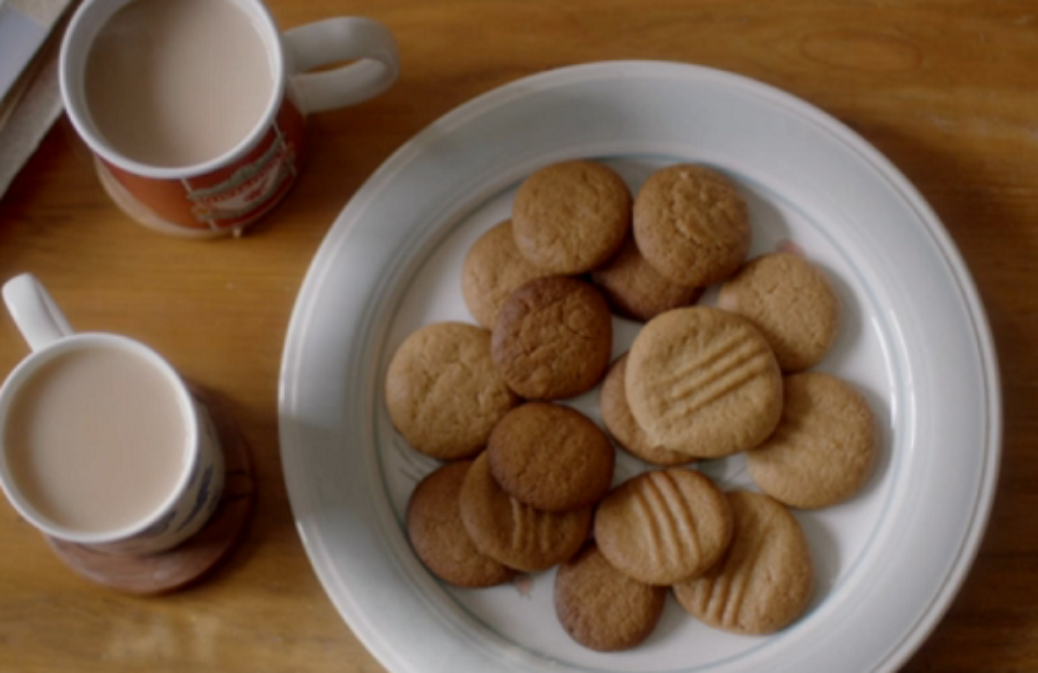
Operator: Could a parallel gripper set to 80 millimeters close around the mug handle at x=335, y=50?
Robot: Yes.
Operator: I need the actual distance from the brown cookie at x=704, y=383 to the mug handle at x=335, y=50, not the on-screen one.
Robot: 175 millimeters.
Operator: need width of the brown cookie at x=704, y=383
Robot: 59 millimeters.
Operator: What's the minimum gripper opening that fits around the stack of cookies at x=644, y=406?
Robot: 175 millimeters.
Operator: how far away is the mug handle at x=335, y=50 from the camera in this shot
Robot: 518 millimeters.
